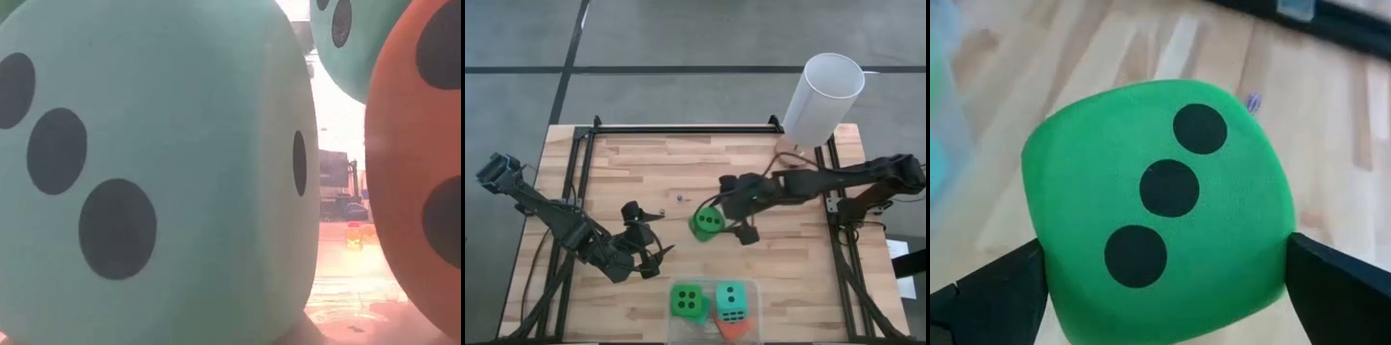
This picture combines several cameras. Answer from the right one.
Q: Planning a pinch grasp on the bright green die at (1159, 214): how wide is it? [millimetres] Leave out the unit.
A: 74
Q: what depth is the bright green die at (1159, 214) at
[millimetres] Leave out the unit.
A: 101
